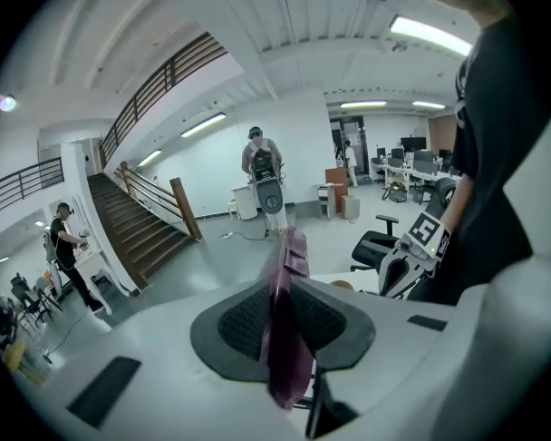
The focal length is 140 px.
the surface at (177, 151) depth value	3.14 m.
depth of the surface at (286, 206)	3.25 m.
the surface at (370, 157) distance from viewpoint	4.28 m.
